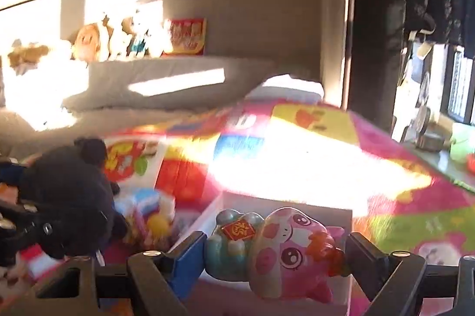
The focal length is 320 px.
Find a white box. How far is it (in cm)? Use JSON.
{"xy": [217, 303], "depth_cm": 31.8}
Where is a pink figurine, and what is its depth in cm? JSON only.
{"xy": [293, 256], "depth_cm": 12.2}
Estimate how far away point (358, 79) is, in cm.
141.8
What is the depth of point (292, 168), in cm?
62.5
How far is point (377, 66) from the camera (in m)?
1.415
